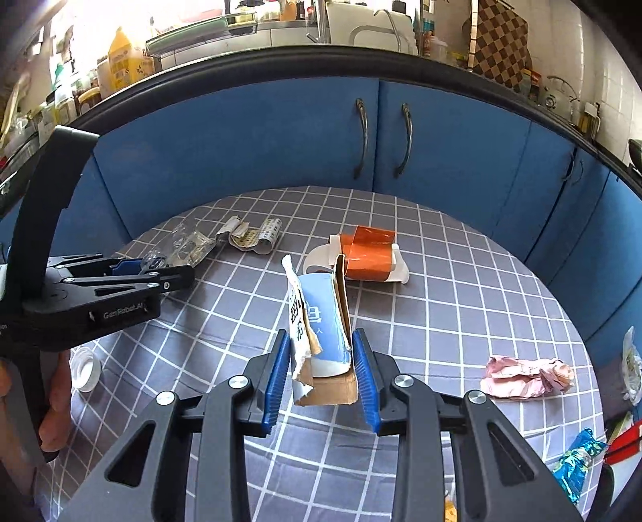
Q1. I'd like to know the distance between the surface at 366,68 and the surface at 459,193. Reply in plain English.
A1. Going straight from the surface at 366,68 to the surface at 459,193 covers 11.3 inches.

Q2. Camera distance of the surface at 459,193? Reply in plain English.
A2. The depth of the surface at 459,193 is 15.4 inches.

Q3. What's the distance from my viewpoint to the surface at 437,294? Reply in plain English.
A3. The photo places the surface at 437,294 at a depth of 7.2 inches.

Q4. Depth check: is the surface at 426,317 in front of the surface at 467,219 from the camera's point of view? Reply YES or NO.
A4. YES.

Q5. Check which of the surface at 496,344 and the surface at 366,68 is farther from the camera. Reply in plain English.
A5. Between the surface at 496,344 and the surface at 366,68, the more distant from the lens is the surface at 366,68.

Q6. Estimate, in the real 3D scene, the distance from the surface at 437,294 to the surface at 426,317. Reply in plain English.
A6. Measured in 3D, the distance from the surface at 437,294 to the surface at 426,317 is 1.0 inches.

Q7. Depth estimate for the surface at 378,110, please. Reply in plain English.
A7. From the lens, the surface at 378,110 is about 10.3 inches away.

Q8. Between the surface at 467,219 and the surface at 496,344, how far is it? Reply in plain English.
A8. The distance of the surface at 496,344 from the surface at 467,219 is about 15.2 inches.

